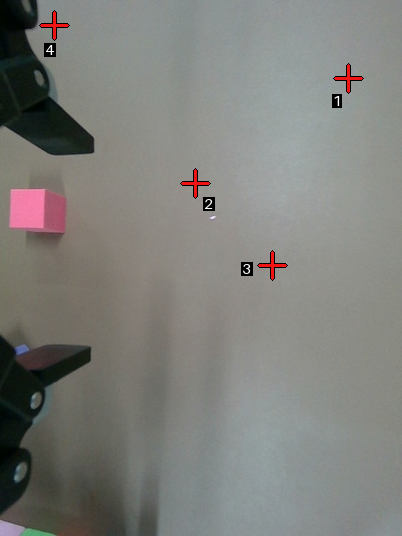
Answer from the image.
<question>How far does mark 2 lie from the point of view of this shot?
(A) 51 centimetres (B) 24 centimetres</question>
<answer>A</answer>
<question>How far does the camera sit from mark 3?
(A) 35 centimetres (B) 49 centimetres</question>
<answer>B</answer>
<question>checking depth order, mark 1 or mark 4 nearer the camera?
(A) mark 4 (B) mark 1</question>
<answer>B</answer>
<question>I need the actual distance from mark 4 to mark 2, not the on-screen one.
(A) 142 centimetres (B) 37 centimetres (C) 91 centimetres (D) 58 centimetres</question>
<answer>B</answer>
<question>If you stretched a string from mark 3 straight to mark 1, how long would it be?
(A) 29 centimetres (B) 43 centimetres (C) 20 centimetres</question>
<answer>A</answer>
